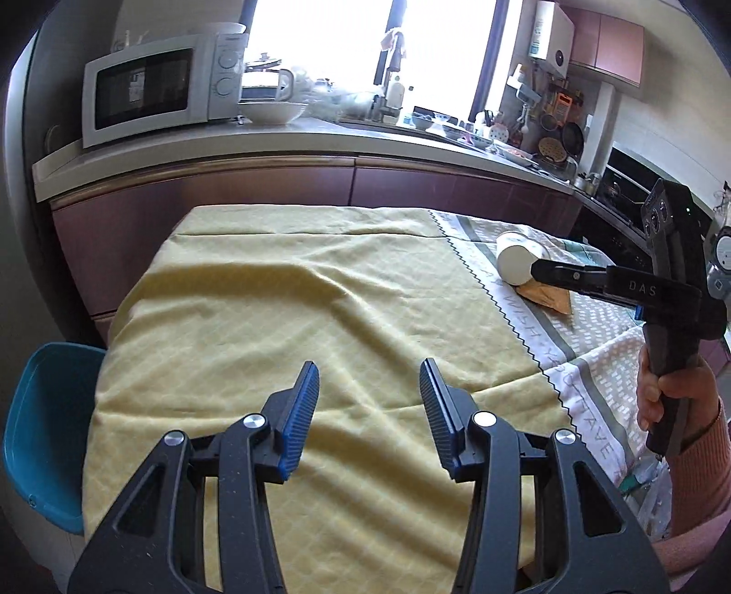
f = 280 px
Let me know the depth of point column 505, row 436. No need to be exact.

About 66 mm.

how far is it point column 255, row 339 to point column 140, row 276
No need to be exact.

~527 mm

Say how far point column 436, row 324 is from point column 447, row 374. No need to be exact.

About 58 mm.

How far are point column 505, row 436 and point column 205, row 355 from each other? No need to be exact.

Estimated: 186 mm.

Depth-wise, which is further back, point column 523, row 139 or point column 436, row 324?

It would be point column 523, row 139.

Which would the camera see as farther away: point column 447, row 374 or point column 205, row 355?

My answer is point column 447, row 374.

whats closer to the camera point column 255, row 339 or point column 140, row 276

Point column 255, row 339 sits closer.

